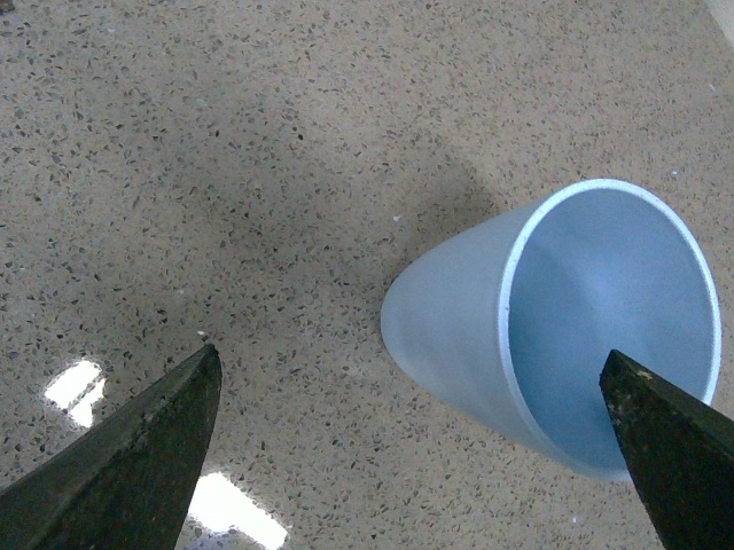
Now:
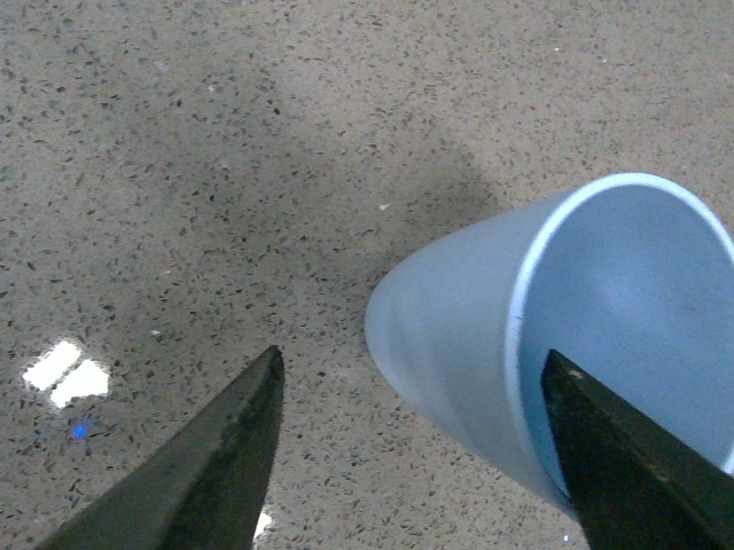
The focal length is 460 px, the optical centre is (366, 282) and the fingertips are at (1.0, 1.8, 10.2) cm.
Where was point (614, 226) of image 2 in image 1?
[590, 228]
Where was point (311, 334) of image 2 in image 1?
[335, 332]
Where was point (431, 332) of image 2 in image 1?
[441, 325]
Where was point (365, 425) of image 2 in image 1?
[385, 414]
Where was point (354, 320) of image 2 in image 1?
[373, 319]
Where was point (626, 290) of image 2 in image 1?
[609, 284]
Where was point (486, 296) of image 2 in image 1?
[479, 292]
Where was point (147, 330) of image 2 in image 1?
[194, 331]
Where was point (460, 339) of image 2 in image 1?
[463, 330]
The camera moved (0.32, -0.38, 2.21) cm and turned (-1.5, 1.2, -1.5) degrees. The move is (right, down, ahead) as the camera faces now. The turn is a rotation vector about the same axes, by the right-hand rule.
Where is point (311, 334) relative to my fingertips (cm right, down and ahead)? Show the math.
Same point in image 1: (335, 332)
Lens distortion: small
Without the rotation = (335, 332) rotated by (1.5, -1.2, 1.5) degrees = (324, 319)
Parallax in y = 319 - 334 = -15 px
Pixels from centre = 319 - 282 = 37 px
Depth = (focal length * move down - pixels from centre * move ahead) / parallax = (460 * (-0.38) - 37 * 2.21) / (-15) = (-174.8 - 81.77) / (-15) = -256.57 / (-15) = 17.1 cm
Right of the camera = (x - centre x) * depth / focal length = (311 - 366) * 17.1 / 460 = -2.0 cm
Down from the camera = (y - centre y) * depth / focal length = (334 - 282) * 17.1 / 460 = 1.9 cm
From the fingertips = (right, down, depth) - fingertips = (-2.0, 1.9, 17.1) - (1.0, 1.8, 10.2) = (-3.0, 0.1, 6.9) cm
If I closed now, would that point be between the fingertips? no
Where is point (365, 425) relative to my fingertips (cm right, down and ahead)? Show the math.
Same point in image 1: (385, 414)
Lens distortion: small
Without the rotation = (385, 414) rotated by (1.5, -1.2, 1.5) degrees = (372, 401)
Parallax in y = 401 - 425 = -24 px
Pixels from centre = 401 - 282 = 119 px
Depth = (focal length * move down - pixels from centre * move ahead) / parallax = (460 * (-0.38) - 119 * 2.21) / (-24) = (-174.8 - 262.99) / (-24) = -437.79 / (-24) = 18.2 cm
Right of the camera = (x - centre x) * depth / focal length = (365 - 366) * 18.2 / 460 = 0.0 cm
Down from the camera = (y - centre y) * depth / focal length = (425 - 282) * 18.2 / 460 = 5.7 cm
From the fingertips = (right, down, depth) - fingertips = (0.0, 5.7, 18.2) - (1.0, 1.8, 10.2) = (-1.0, 3.9, 8.0) cm
If I closed now, would that point be between the fingertips? no
